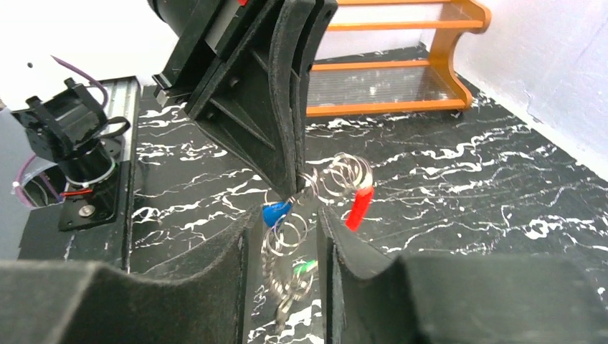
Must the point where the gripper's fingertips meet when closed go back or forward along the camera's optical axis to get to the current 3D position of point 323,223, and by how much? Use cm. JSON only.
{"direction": "back", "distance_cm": 2.9}

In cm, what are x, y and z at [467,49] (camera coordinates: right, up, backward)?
(37.3, 29.0, -70.7)

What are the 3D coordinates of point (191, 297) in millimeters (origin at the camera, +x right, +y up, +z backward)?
(-22, -23, -59)

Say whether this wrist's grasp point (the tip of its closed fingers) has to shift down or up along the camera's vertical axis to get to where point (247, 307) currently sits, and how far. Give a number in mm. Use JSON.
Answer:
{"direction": "down", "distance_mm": 32}

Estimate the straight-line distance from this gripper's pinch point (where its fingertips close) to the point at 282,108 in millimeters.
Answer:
60

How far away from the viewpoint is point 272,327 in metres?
0.325

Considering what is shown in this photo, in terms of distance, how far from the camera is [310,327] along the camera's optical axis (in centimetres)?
32.5

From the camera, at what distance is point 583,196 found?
45.8cm

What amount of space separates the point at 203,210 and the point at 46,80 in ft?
0.780

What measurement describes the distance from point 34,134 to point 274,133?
14.22 inches

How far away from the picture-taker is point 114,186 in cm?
45.4

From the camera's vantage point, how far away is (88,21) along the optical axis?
0.596m

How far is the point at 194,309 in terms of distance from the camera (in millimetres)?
61

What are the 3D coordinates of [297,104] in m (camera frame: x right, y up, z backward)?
(-0.004, 0.042, -0.186)

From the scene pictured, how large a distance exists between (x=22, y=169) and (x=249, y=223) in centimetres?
55.8

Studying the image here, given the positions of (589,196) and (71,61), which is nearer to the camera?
(589,196)

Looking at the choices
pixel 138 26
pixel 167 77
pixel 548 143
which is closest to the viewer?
pixel 167 77

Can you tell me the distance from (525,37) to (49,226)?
0.841 metres

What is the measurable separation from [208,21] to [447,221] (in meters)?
0.392

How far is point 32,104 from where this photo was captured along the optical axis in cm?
34.7

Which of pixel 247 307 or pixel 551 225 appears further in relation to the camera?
pixel 551 225

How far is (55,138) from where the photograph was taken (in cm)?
37.4

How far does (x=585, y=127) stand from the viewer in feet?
1.690

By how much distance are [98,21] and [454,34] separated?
27.20 inches

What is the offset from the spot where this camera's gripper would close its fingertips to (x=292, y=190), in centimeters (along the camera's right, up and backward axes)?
(0.0, 0.8, -5.3)

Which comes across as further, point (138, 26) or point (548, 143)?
point (138, 26)

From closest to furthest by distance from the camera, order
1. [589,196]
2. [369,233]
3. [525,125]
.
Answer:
[369,233] < [589,196] < [525,125]
